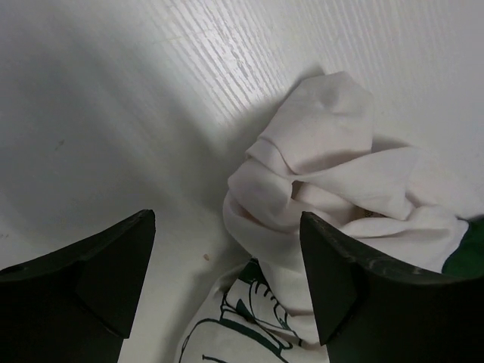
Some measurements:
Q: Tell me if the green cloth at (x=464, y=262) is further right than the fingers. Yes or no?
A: yes
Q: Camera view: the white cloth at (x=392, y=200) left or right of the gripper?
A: right
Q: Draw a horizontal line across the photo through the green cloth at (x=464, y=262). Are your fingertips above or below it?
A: above
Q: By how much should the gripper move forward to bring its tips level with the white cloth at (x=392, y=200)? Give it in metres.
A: 0.025 metres
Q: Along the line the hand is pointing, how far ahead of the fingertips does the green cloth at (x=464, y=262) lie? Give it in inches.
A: 1.4 inches
